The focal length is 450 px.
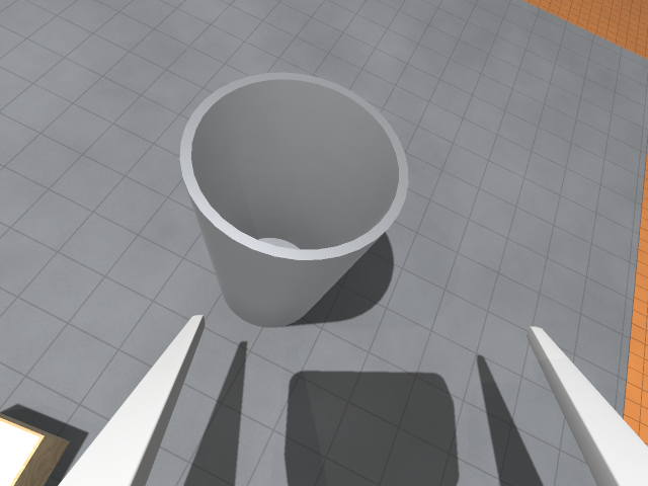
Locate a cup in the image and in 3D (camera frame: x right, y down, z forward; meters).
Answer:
(289,188), at (-0.015, -0.023, 0.189)

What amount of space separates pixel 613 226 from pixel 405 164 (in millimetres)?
201

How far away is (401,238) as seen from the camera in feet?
0.782

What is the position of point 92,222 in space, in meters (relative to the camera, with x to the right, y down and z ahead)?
(-0.107, -0.010, 0.210)

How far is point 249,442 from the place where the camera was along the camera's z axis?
181mm

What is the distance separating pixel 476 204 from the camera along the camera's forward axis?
25.9 cm

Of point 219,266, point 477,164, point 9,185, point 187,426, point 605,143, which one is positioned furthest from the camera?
point 605,143

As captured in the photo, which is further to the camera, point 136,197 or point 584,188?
point 584,188

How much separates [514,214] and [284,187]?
14.6 cm

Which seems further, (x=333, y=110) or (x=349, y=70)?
(x=349, y=70)

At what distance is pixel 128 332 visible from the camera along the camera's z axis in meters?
0.191

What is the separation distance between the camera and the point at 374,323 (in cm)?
21.4

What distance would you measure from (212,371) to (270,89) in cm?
11.6

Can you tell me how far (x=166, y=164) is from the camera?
23.1 cm

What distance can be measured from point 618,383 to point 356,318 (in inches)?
5.32

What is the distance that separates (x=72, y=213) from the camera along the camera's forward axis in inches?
8.26

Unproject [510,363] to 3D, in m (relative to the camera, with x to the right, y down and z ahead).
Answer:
(0.090, 0.058, 0.218)

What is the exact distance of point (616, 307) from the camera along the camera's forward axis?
0.245 metres
